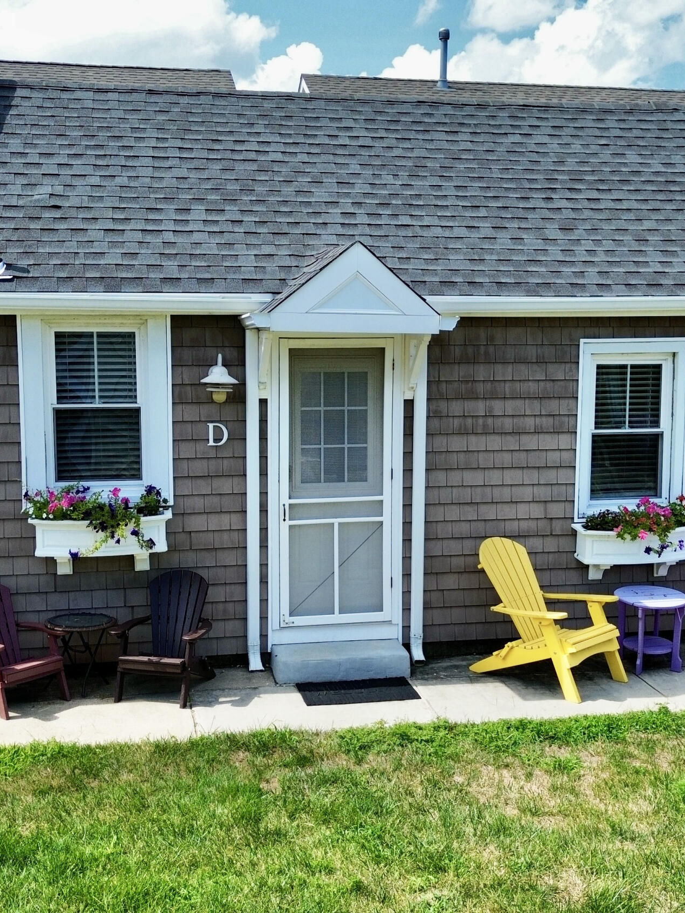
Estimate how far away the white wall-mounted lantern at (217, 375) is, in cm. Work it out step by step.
Endpoints: (220, 354), (222, 403)
Actual size: about 32.2 cm
Apparent size = sqrt((222 - 220)^2 + (403 - 354)^2) = 49 px
Focal length: about 1080 px
Distance from the camera = focal length * actual size / apparent size = 1080 * 32.2 / 49 = 709.7 cm
